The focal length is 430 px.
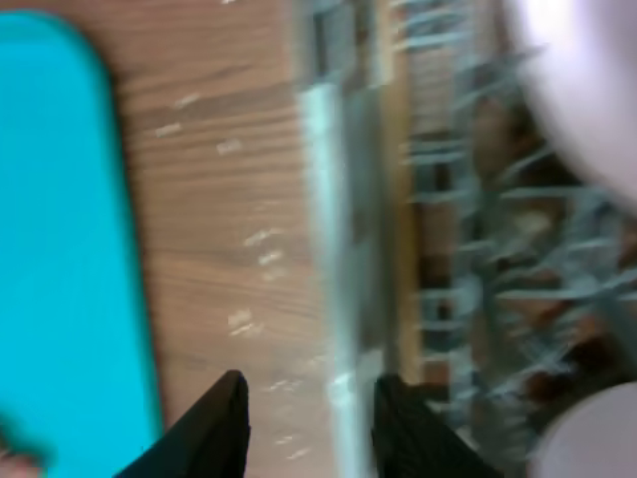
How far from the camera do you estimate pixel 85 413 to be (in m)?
0.36

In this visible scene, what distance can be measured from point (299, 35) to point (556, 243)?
0.17 m

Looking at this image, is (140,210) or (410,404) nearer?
(410,404)

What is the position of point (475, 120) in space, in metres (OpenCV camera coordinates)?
(0.075, -0.057, 0.207)

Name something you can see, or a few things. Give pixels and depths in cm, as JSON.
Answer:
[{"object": "grey rack", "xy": [331, 199], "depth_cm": 13.8}]

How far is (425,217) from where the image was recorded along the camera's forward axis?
226 mm

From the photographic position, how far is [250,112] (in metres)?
0.24

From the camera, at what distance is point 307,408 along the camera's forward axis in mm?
296

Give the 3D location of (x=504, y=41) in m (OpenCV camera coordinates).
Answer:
(0.084, -0.089, 0.195)

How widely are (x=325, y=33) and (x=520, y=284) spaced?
16.5 cm

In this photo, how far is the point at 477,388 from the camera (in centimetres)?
24.3

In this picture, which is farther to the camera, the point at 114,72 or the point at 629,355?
the point at 114,72

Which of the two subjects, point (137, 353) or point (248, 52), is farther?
point (137, 353)

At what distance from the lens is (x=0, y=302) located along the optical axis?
341mm

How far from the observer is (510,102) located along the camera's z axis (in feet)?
0.66

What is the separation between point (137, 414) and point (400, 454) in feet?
1.08

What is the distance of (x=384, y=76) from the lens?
200 mm

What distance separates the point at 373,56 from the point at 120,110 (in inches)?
6.39
